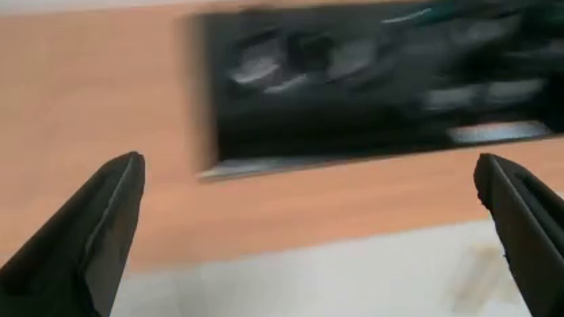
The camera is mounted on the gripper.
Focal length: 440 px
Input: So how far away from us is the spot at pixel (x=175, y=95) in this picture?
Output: Maybe 0.615 m.
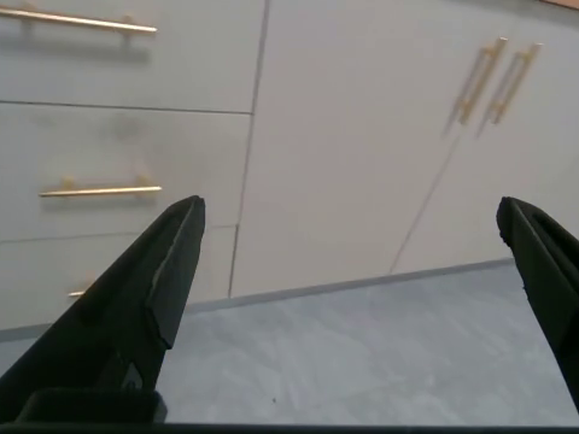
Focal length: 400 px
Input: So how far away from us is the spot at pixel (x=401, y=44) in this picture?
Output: Maybe 0.623 m.
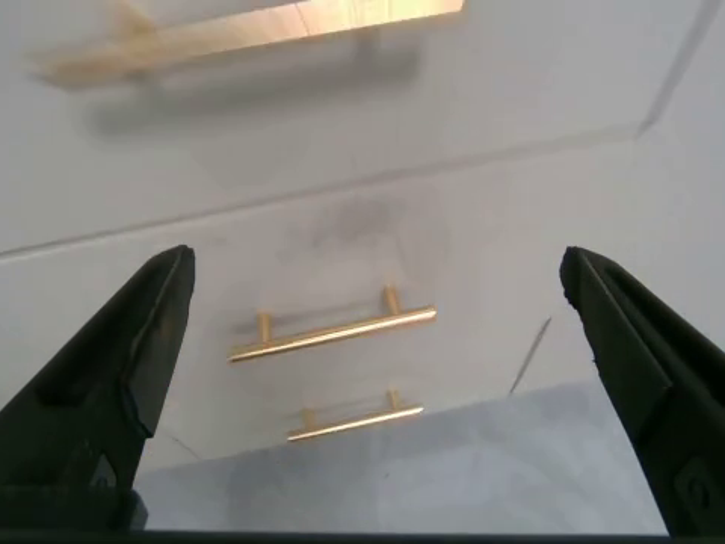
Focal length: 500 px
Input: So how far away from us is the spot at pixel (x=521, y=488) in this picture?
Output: Maybe 0.736 m.
